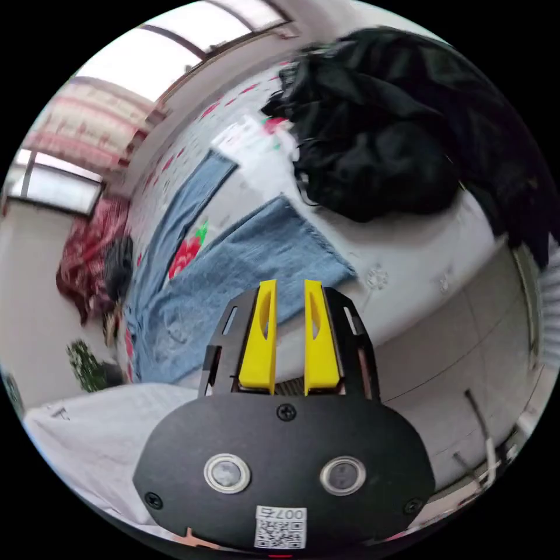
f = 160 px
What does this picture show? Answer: A fisheye view of a black gripper with yellow fingers above a bed with blue jeans and a pile of black clothing on it.
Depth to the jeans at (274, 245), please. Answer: ~32.1 centimeters
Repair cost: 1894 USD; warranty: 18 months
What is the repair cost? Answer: The repair cost is 1894 USD.
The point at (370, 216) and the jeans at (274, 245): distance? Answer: ~18.6 centimeters
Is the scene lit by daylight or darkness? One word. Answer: Daylight
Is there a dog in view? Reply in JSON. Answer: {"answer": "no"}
